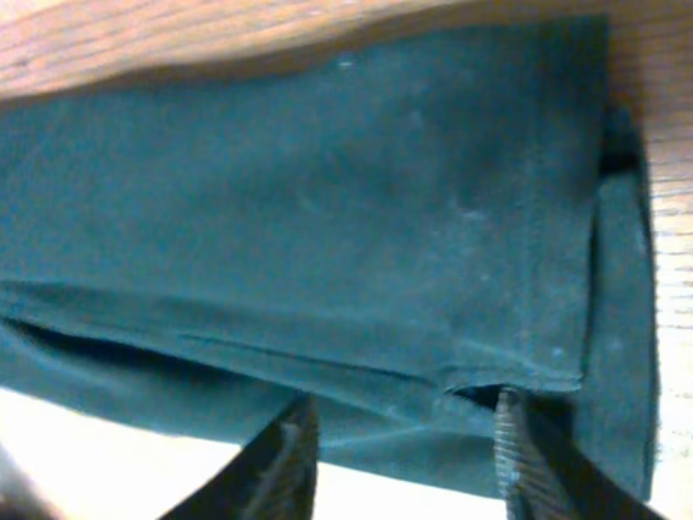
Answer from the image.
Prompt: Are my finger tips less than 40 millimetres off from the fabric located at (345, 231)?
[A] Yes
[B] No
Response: [B]

